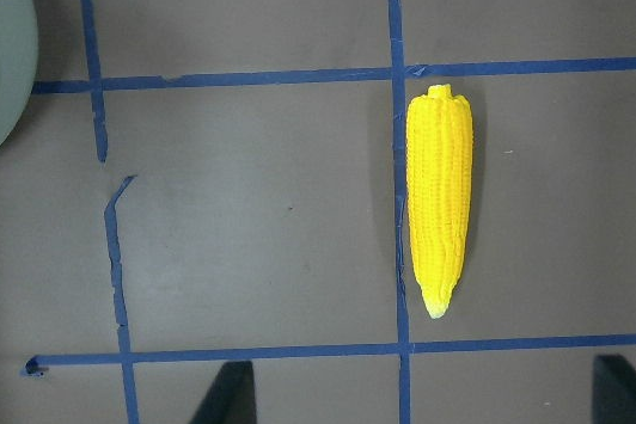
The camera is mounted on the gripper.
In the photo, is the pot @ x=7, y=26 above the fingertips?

yes

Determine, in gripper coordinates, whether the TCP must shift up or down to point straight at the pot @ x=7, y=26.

up

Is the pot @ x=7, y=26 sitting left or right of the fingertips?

left

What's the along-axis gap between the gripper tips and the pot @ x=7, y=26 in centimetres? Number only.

26.2

